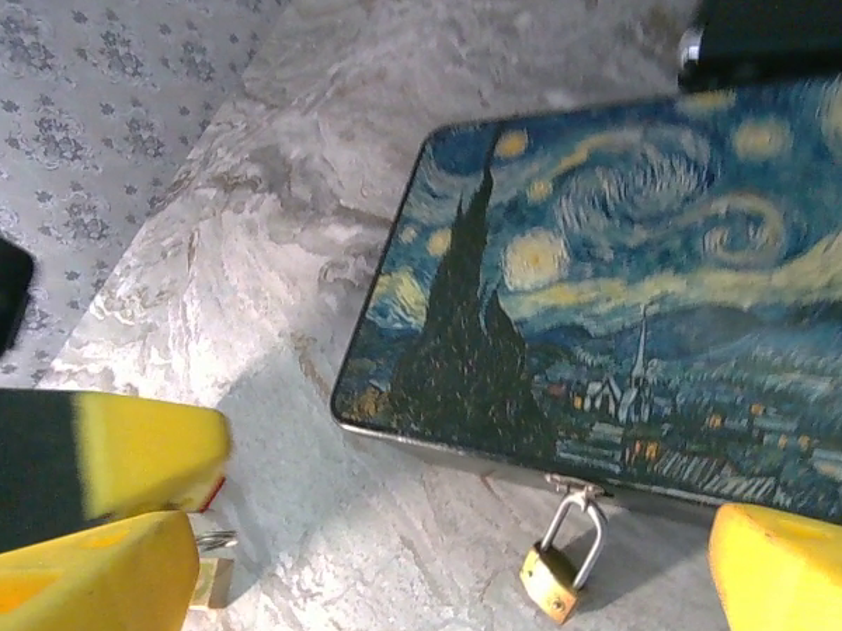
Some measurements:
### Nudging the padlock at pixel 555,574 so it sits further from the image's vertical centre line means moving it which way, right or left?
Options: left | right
right

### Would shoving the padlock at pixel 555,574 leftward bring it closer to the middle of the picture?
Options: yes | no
yes

